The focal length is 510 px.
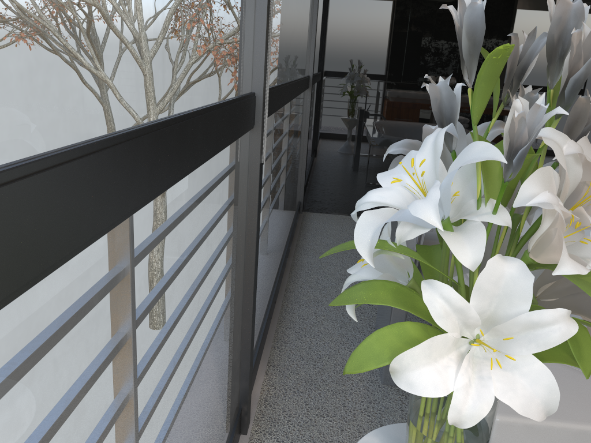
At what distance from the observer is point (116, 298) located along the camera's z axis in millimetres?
3289

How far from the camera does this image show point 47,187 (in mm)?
387

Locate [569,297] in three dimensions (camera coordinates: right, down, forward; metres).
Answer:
(0.42, 0.12, 0.78)

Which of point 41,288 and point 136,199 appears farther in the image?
point 41,288

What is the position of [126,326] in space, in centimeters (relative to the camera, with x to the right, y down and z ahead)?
(-103, 67, 313)

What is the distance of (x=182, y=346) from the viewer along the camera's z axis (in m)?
2.51

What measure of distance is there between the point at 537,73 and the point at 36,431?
4229mm

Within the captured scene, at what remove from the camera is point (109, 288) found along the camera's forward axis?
129 inches

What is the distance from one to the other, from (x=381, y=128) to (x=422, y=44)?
67 centimetres

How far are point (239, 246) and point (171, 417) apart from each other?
0.97 meters

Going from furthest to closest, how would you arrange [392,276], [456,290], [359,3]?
[359,3] → [456,290] → [392,276]

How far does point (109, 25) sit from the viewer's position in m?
8.22

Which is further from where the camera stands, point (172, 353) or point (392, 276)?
point (172, 353)

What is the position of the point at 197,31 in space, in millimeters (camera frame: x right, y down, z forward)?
(-1494, -2810, 7772)

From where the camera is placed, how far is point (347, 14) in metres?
3.75

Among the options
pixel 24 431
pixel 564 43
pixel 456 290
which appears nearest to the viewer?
pixel 564 43

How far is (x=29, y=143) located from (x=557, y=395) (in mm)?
1940

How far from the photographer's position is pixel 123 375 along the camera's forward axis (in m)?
2.93

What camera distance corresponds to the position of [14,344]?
1747 mm

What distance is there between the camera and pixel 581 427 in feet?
3.38

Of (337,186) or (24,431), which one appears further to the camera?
(337,186)

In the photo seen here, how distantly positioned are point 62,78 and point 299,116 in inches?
105

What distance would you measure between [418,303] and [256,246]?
2.61 feet
